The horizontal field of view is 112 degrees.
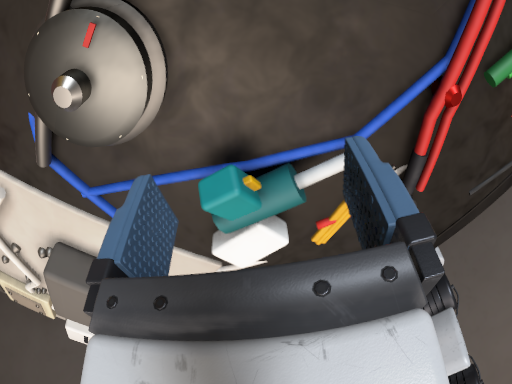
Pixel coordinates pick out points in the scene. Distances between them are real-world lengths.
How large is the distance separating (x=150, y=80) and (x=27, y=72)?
169 millimetres

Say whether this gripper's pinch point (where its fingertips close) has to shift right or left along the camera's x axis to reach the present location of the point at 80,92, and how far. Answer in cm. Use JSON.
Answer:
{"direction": "left", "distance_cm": 18.1}

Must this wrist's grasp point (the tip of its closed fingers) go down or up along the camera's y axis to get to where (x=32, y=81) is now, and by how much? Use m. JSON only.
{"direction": "up", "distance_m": 0.131}

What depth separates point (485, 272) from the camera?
1.370 meters

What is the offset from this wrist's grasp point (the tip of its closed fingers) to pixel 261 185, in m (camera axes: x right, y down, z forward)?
(0.010, -0.005, 0.222)

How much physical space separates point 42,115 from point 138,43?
0.549 feet

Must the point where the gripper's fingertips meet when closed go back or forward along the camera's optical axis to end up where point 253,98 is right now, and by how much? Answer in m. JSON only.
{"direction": "forward", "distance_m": 0.172}

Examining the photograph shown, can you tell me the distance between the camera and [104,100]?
0.249 meters

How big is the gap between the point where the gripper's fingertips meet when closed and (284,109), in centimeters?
21.2

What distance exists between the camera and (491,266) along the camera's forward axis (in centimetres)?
134.2

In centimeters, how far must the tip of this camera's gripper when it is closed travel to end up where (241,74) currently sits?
20.0

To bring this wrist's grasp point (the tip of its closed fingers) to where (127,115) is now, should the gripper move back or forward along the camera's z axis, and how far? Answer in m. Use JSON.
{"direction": "forward", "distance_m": 0.135}

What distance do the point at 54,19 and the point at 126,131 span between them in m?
0.166

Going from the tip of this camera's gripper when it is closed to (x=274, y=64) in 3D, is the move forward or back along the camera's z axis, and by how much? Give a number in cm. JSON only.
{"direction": "forward", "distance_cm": 14.2}

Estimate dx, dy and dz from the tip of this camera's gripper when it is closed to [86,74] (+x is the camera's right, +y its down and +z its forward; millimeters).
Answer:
(-184, -125, 93)

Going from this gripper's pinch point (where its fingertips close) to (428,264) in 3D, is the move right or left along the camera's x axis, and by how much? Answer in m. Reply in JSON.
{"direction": "right", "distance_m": 0.053}

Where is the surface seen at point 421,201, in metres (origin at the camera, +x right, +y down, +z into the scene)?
(0.330, 0.019, 0.448)

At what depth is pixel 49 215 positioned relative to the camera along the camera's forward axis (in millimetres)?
423

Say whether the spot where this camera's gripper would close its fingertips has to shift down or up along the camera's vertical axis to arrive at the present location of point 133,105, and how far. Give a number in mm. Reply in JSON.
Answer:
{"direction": "up", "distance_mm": 93}

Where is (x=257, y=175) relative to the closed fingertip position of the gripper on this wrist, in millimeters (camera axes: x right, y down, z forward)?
(5, -21, 258)
